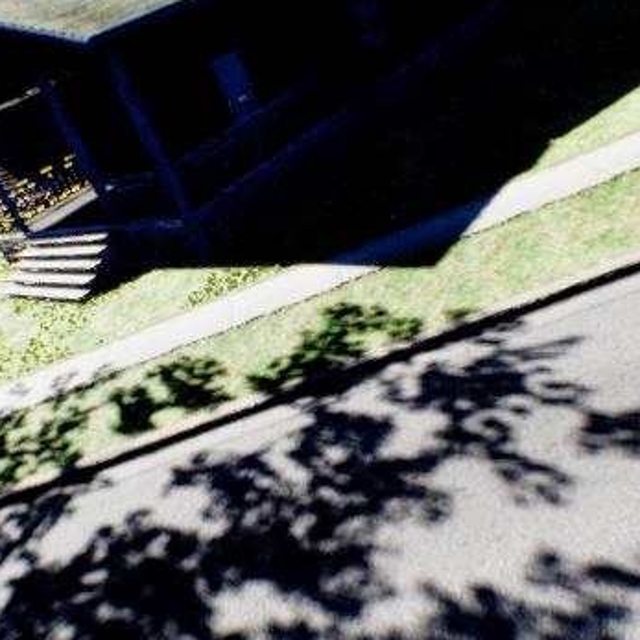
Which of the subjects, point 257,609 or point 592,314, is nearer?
point 257,609

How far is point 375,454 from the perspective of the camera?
5687 millimetres

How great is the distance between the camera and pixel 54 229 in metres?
15.5

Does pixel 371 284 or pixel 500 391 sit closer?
pixel 500 391

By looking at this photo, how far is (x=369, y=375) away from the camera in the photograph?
268 inches

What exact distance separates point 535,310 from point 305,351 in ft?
8.82

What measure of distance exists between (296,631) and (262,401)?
290cm

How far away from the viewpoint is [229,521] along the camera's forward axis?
5.55 meters

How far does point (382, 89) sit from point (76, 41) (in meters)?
8.89

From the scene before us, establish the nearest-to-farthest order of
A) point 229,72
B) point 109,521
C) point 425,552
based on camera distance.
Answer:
point 425,552
point 109,521
point 229,72

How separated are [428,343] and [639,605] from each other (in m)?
3.43

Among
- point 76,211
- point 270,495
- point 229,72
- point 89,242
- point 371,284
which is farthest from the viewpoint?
point 76,211

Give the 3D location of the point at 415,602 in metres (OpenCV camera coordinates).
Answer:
(0.66, 2.01, 4.30)

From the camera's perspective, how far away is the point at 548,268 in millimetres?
7217

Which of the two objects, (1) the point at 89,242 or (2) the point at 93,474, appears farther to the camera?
(1) the point at 89,242

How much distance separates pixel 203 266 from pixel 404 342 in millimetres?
5946

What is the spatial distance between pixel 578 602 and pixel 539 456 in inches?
51.0

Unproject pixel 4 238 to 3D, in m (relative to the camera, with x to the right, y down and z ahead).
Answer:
(-9.43, -2.42, 16.68)

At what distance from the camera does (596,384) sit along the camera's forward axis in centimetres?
556

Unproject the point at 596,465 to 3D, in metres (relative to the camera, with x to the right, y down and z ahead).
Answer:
(2.10, 1.12, 4.82)

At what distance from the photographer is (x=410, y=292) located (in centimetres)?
783

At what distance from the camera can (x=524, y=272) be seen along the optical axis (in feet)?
24.0

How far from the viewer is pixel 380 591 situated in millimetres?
4451
